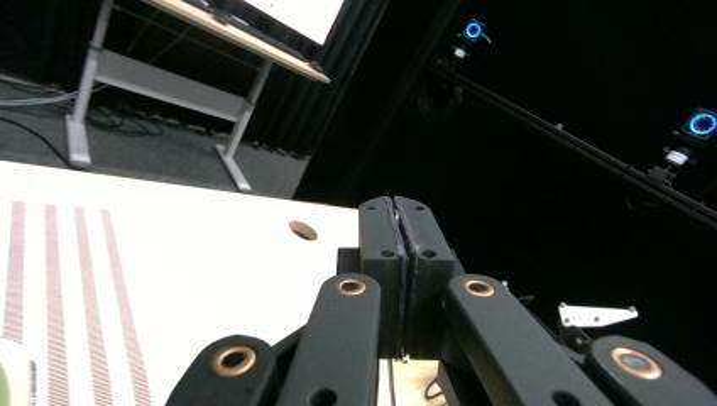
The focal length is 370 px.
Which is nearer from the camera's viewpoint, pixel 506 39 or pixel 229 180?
pixel 506 39

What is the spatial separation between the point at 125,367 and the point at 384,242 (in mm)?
272

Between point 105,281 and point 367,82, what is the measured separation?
4.682ft

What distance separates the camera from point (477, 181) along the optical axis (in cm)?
151.7

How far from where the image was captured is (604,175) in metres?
1.207

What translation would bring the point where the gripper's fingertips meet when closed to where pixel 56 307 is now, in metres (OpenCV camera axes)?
(-0.239, 0.073, 0.163)

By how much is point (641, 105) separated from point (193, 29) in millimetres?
1928

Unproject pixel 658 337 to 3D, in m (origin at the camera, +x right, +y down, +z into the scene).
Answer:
(0.902, 0.404, 1.085)

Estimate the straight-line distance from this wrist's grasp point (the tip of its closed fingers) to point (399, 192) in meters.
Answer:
1.683

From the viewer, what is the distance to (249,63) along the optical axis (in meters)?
2.069

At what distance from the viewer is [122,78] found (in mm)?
1639

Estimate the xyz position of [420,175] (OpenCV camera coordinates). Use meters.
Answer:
(0.296, -0.127, 1.709)

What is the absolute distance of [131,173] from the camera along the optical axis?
61.34 inches

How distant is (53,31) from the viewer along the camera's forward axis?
1651 mm

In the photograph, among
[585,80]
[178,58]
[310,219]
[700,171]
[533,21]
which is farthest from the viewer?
[178,58]

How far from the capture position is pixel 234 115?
203.2cm

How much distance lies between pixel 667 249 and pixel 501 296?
4.471 ft

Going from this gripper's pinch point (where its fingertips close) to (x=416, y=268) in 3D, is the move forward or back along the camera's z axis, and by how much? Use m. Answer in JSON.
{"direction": "back", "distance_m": 0.034}

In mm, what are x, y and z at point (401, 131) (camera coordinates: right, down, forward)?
(217, -346, 1776)

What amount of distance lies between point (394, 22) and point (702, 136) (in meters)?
1.095

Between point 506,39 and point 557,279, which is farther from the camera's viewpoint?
point 506,39

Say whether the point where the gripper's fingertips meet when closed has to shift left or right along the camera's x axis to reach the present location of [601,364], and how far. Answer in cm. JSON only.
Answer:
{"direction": "right", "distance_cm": 2.5}

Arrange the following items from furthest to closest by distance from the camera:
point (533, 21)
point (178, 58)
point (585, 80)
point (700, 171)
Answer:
point (178, 58) > point (533, 21) > point (585, 80) > point (700, 171)

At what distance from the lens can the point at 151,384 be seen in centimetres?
26.4

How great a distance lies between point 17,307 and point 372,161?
1.583 meters

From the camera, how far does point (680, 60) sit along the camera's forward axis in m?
1.101
